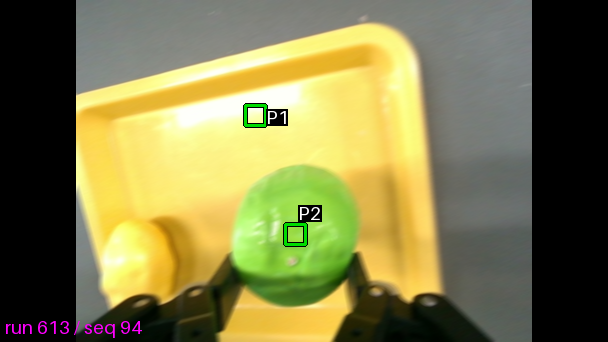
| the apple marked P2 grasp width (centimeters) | 6.0 |
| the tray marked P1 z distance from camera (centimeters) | 25.3 |
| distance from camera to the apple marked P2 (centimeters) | 12.2 |
